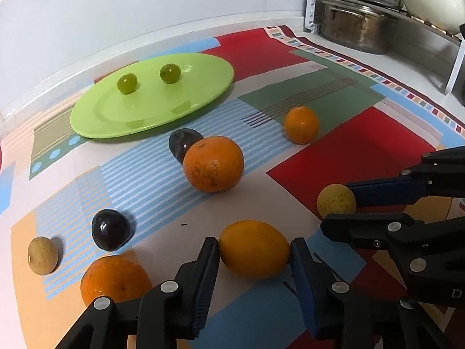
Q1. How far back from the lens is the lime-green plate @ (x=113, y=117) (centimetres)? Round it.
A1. I'd estimate 22 centimetres.

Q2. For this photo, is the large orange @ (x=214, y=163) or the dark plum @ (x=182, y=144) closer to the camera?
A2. Looks like the large orange.

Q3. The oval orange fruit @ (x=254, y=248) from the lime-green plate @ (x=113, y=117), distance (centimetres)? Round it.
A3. It comes to 23 centimetres.

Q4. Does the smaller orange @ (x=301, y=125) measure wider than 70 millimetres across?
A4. No.

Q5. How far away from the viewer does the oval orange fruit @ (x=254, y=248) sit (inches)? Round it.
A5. That's 4 inches.

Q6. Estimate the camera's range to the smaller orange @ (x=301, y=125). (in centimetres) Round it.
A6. Approximately 18 centimetres.

